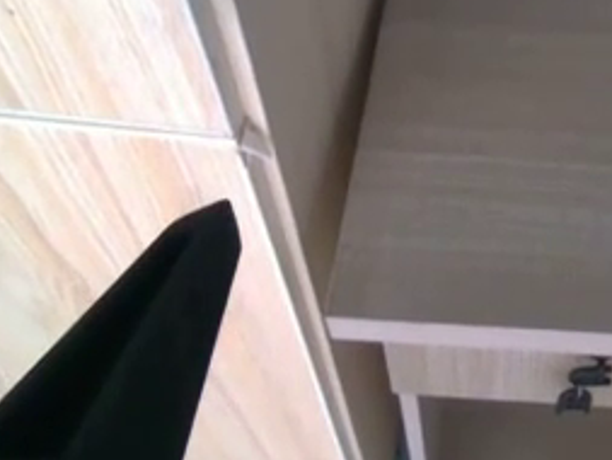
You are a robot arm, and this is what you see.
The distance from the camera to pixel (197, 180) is 470 mm.
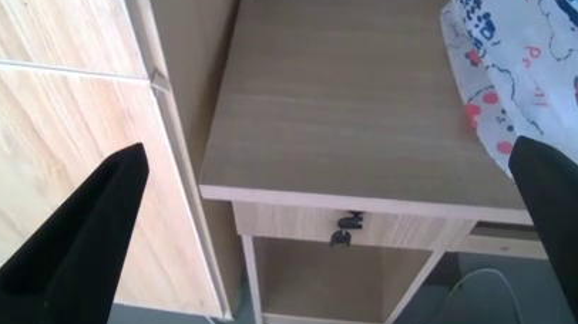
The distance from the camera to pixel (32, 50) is 417 mm.
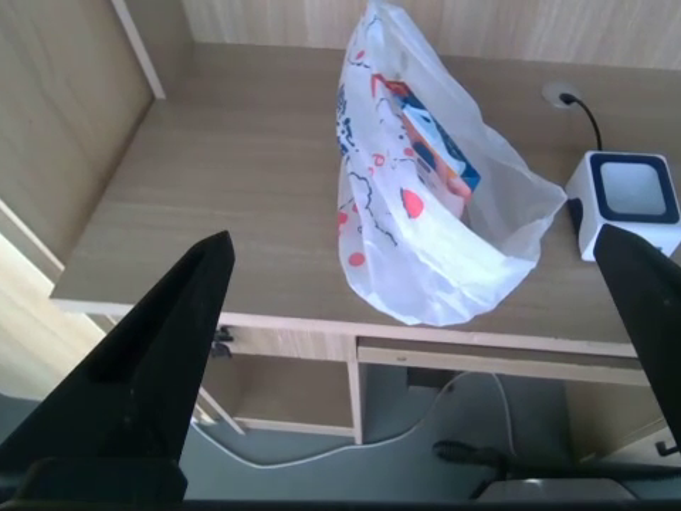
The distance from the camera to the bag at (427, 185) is 411 mm.
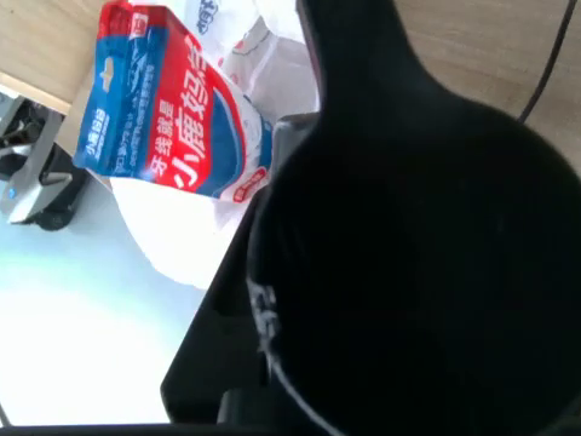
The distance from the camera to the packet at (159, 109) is 309 mm.
